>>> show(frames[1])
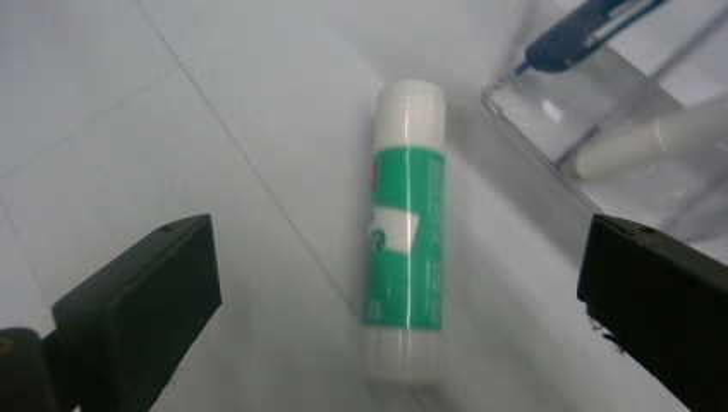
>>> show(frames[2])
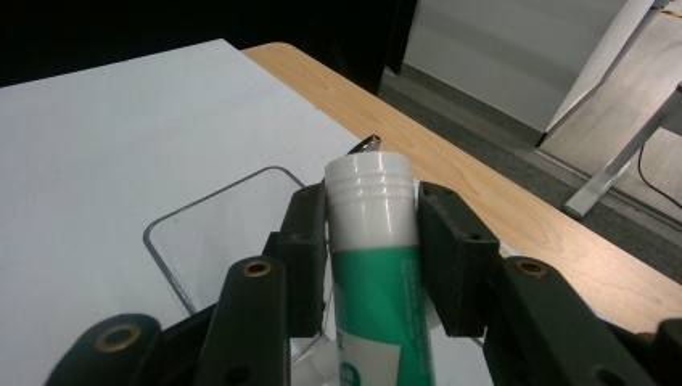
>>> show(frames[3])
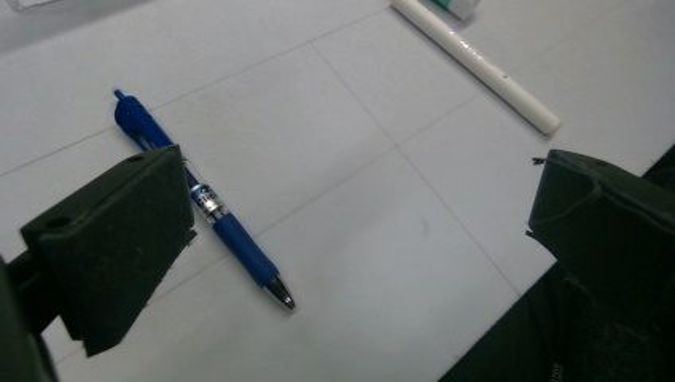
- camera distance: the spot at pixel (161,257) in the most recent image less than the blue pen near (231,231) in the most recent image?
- Yes
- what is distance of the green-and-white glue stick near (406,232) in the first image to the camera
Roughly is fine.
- 0.11 m
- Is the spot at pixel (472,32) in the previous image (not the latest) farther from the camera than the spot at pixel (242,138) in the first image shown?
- Yes
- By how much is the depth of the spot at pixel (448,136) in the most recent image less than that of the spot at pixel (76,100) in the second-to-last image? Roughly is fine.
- 0.12 m
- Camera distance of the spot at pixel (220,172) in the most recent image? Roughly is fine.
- 0.18 m
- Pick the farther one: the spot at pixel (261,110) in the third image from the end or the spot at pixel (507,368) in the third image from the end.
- The spot at pixel (261,110) in the third image from the end
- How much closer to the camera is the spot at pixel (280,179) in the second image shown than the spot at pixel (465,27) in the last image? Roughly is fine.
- 0.11 m
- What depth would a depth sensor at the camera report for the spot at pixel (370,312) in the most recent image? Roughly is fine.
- 0.17 m
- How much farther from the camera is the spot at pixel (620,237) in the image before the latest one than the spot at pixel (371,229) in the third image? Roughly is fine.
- 0.94 m
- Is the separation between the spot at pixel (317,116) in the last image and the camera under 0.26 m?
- Yes
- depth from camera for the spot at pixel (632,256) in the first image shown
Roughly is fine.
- 0.08 m
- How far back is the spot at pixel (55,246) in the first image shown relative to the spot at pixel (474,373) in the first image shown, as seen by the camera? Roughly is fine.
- 0.02 m
